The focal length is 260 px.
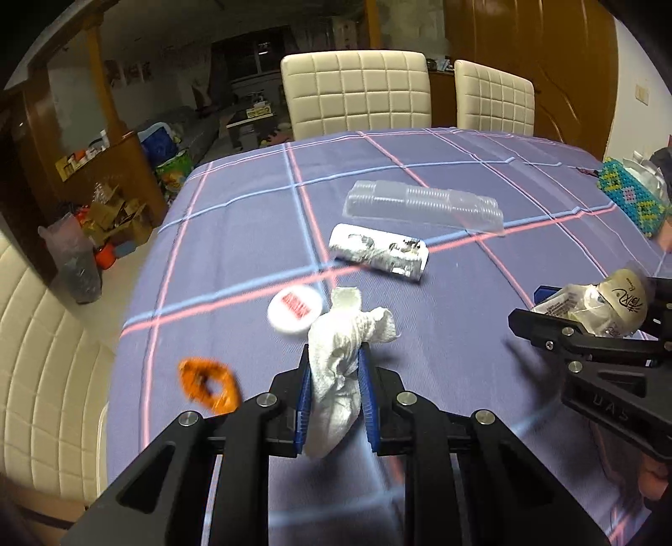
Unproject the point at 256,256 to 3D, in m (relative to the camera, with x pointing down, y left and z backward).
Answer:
(-0.026, 0.073, -0.229)

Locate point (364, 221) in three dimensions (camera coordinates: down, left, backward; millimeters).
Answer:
(-63, -28, -250)

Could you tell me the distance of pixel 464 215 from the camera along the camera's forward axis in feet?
0.74

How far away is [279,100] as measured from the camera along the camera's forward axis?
4627 millimetres

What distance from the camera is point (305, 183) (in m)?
0.32

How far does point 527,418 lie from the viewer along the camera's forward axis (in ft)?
0.37

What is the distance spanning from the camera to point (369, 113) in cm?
56.3

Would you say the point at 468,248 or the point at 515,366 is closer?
the point at 515,366

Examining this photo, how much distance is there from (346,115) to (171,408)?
67.9cm

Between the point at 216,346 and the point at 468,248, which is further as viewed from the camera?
the point at 468,248

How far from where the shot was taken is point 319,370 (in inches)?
4.07

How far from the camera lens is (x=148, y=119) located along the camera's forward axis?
2.55m

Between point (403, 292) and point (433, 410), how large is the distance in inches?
4.98

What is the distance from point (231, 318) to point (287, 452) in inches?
5.59

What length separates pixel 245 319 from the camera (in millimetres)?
184

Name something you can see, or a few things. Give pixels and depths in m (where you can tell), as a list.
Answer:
- clear plastic tray [424, 206]
- orange scrap [208, 384]: 0.149 m
- packet [596, 306]
- silver foil wrapper [378, 251]: 0.188 m
- purple checked tablecloth [235, 234]: 0.257 m
- teal beaded box [633, 197]

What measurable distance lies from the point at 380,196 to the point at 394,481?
23.5 centimetres

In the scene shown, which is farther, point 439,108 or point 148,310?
point 439,108
